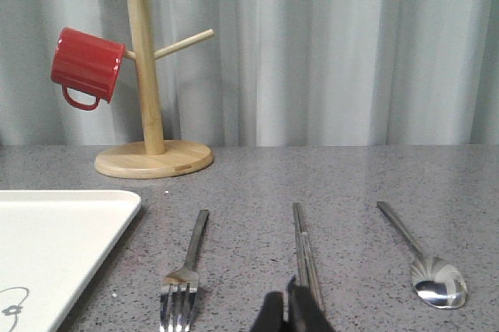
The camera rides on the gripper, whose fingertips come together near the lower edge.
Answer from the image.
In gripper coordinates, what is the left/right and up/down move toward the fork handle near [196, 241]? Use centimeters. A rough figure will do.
The gripper should go 8cm to the left and 9cm down.
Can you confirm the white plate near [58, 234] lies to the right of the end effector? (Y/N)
N
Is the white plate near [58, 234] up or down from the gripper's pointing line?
Move down.
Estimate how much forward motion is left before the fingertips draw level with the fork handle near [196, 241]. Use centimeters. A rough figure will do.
24cm from the fingertips.
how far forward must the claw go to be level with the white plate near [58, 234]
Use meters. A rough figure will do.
0.25m from the fingertips.
